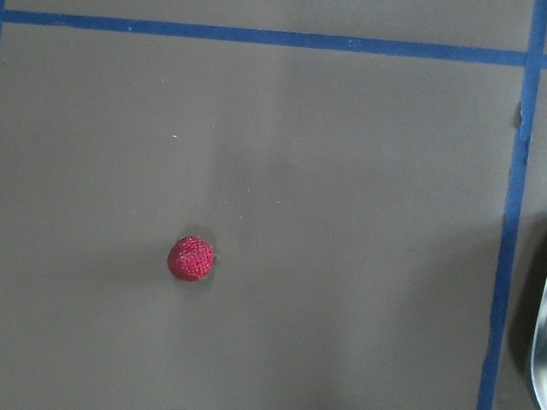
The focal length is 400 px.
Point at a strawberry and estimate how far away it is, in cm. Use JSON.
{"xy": [191, 258], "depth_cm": 26.2}
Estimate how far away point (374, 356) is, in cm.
27.4
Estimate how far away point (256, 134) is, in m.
0.28
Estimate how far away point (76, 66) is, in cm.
30.0
